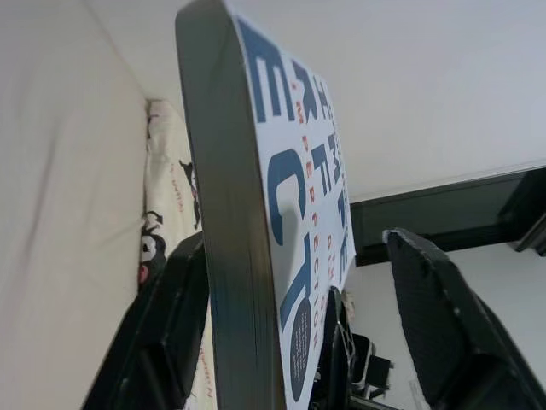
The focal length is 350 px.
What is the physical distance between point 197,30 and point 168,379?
73 mm

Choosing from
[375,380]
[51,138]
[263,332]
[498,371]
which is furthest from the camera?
[51,138]

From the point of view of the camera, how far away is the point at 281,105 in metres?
0.098

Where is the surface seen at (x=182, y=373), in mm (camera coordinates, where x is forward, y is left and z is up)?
(74, 20, -35)

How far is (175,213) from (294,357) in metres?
0.783

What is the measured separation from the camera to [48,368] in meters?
0.424

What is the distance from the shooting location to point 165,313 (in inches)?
2.76

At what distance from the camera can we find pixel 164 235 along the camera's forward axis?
2.596 ft

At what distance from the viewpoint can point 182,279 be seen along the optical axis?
0.079m

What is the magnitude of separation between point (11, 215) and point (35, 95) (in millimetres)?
191

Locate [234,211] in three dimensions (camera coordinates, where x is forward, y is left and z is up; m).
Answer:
(0.079, 0.010, -0.001)

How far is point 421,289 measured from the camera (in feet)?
0.276

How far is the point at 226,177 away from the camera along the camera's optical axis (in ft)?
0.257

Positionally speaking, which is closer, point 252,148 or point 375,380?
point 252,148

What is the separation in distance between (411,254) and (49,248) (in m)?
0.509

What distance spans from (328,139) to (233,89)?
0.104 meters

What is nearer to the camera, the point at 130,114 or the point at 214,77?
the point at 214,77

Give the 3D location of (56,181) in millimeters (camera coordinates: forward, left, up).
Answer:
(506, 322, 36)

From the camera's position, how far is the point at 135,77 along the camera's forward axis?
33.22 inches

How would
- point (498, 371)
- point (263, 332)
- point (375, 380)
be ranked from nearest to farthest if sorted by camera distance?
point (498, 371), point (263, 332), point (375, 380)

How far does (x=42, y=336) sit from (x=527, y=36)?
3.843ft

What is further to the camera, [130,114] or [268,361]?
[130,114]

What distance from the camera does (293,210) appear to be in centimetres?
10.2
